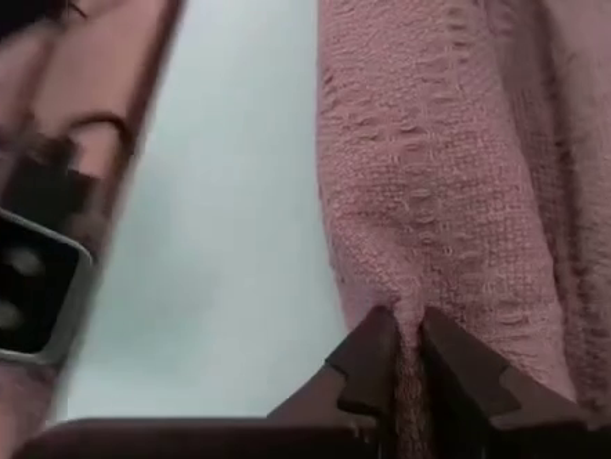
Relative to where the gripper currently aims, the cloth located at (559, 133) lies 5.3 cm right and 4.1 cm up.
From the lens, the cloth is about 14.1 cm away.
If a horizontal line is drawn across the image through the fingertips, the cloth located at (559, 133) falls above it.
